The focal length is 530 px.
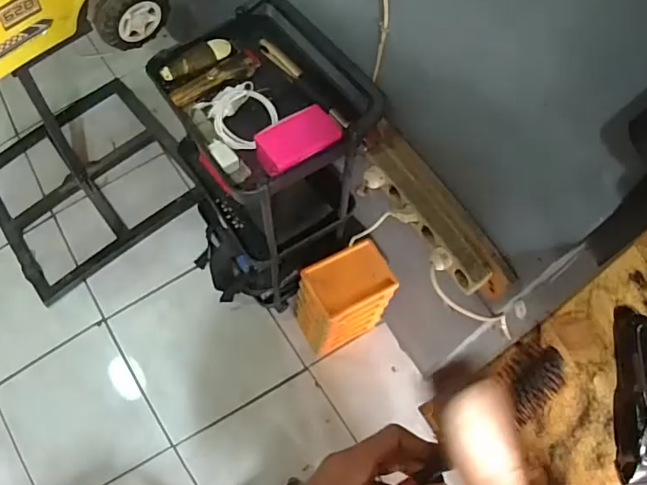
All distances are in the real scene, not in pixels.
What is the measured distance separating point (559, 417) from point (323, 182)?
0.77 metres

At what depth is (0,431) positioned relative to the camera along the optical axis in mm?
1176

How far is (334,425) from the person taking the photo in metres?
1.32

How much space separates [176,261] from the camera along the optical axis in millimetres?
1380

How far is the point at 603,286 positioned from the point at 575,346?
7.8 centimetres

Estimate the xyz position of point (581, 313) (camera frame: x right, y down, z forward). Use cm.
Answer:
(25.6, 6.2, 47.8)

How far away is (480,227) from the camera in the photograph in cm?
81.3

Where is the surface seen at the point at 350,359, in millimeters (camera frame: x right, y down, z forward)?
(72, 303, 1365)

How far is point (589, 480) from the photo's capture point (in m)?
0.41

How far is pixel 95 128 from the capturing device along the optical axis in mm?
1646

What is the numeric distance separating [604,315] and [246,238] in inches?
31.93

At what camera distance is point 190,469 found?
3.953 ft

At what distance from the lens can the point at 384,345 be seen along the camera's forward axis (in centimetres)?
139.3

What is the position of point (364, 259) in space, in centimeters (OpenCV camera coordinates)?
(9.0, 3.7, 116.1)

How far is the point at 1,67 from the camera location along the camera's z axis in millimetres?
837
